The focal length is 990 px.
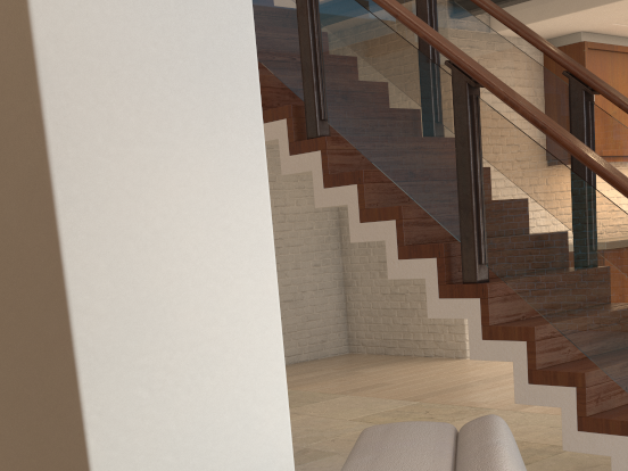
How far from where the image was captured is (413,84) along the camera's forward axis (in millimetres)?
4816

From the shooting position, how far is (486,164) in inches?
178

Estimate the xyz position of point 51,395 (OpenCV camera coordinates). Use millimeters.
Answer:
(-459, 278, 1732)

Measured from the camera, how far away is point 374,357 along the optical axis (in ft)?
31.1

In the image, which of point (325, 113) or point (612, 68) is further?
point (612, 68)

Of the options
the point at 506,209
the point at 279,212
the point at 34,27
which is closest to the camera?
the point at 34,27

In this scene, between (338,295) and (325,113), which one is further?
(338,295)

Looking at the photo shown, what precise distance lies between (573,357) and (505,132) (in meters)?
1.05

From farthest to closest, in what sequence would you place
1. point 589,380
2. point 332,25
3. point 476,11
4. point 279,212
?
1. point 279,212
2. point 476,11
3. point 332,25
4. point 589,380

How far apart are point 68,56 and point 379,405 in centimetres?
536

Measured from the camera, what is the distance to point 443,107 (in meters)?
4.69

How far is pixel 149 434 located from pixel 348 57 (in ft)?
11.9

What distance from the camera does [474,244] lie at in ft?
14.9

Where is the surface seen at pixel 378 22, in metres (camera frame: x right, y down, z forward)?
(0.31, -0.99, 4.97)

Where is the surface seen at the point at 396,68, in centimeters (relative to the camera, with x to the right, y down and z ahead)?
(39, -77, 489)

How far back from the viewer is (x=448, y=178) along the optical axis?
15.4 feet

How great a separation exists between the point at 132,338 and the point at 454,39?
438cm

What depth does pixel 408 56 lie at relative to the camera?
15.8 feet

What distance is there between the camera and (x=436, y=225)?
16.4 ft

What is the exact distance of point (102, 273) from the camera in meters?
1.70

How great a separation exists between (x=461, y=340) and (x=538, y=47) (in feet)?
13.2

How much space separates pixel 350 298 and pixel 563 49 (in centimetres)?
303
